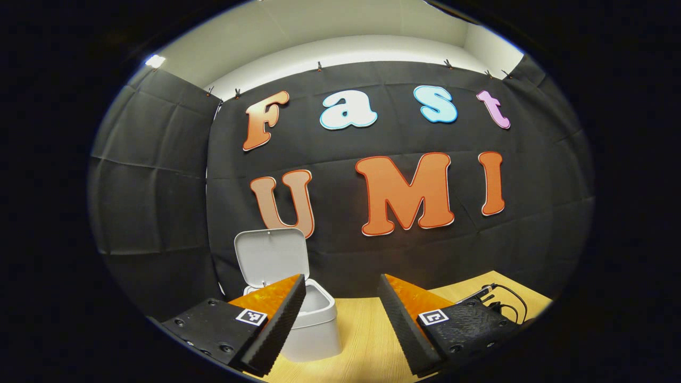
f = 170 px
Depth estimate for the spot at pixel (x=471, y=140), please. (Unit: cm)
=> 51.1 centimetres
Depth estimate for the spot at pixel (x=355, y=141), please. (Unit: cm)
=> 61.9 centimetres
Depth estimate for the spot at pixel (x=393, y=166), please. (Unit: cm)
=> 57.6 centimetres
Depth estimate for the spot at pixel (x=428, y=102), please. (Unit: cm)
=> 55.2 centimetres
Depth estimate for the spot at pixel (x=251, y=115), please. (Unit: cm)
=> 74.1 centimetres
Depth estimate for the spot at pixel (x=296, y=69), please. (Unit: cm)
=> 75.5 centimetres
